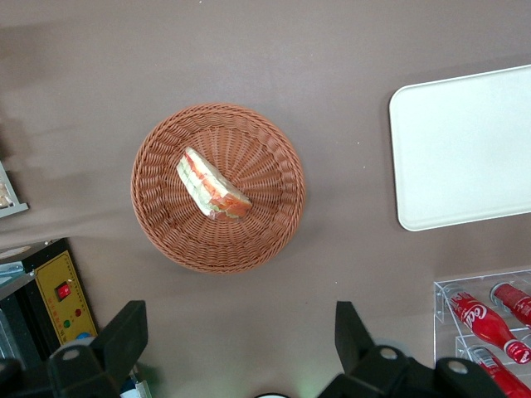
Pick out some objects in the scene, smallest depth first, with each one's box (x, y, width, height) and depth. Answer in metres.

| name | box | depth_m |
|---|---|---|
| wrapped sandwich | [177, 147, 74, 74] | 0.475 |
| red coca-cola bottle | [468, 346, 63, 52] | 0.521 |
| red coca-cola bottle | [443, 284, 88, 80] | 0.533 |
| brown wicker basket | [131, 104, 174, 170] | 0.568 |
| white tray | [390, 66, 141, 165] | 0.580 |
| red coca-cola bottle | [490, 283, 41, 45] | 0.618 |
| clear plastic organizer | [434, 270, 97, 117] | 0.669 |

